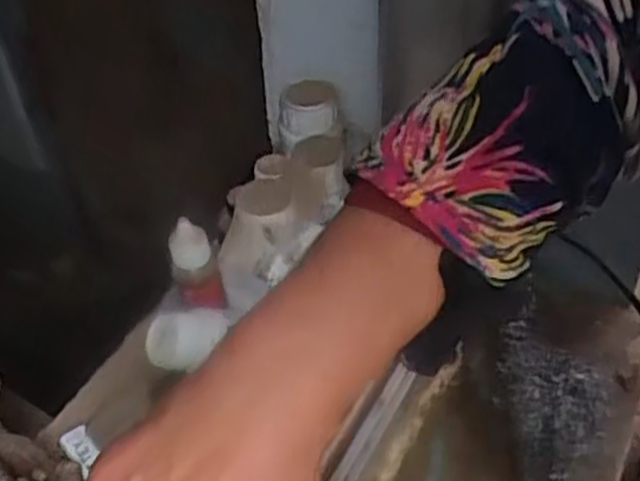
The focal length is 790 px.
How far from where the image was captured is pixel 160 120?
4.576ft

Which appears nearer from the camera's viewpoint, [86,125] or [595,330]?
[595,330]

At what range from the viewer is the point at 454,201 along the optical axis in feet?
0.959

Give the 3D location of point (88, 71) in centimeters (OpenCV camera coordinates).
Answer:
(-40.3, -29.3, 137.4)

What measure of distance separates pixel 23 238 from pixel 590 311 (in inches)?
60.64

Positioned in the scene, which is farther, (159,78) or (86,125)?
(86,125)

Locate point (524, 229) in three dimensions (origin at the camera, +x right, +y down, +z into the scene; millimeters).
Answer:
(77, -4, 301)

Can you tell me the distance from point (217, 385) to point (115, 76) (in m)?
1.154

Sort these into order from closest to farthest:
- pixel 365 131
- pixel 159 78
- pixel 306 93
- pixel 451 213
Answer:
pixel 451 213 → pixel 306 93 → pixel 365 131 → pixel 159 78

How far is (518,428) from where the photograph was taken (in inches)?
17.48

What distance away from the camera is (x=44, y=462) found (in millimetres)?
419

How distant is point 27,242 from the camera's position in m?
1.804

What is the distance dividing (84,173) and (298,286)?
4.546 ft

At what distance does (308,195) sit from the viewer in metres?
0.471

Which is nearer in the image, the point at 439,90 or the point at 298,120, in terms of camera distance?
the point at 439,90

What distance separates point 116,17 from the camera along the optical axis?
1.237 metres

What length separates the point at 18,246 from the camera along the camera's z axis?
1.817m

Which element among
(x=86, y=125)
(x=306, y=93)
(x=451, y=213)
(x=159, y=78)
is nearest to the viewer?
(x=451, y=213)

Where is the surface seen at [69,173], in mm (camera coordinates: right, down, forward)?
(-513, -136, 1618)

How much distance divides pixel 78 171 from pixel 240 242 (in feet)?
4.086

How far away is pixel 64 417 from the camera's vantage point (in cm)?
46.4

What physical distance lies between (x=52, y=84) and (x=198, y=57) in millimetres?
387

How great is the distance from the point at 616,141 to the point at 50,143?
56.00 inches
